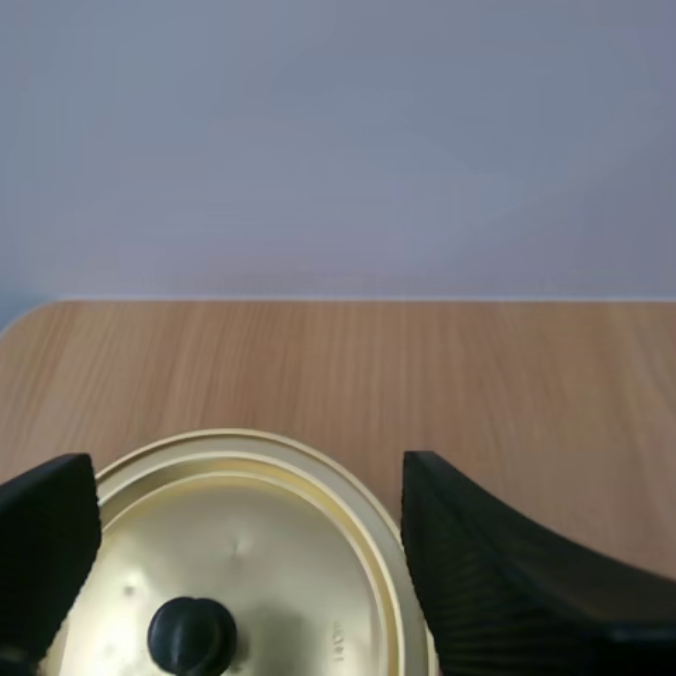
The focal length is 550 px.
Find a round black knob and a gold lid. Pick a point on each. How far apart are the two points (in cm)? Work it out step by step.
Round black knob: pixel (190, 630), depth ≈ 18.5 cm
Gold lid: pixel (318, 611), depth ≈ 20.1 cm
Difference in the image plane ≈ 4.4 cm
Depth difference = 20.1 − 18.5 = 1.6 cm
Distance = √(difference in the image plane² + depth difference²) = √(4.4² + 1.6²) = 4.7 cm
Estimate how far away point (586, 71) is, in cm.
22.7
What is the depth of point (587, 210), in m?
0.292
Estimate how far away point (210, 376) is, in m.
0.356
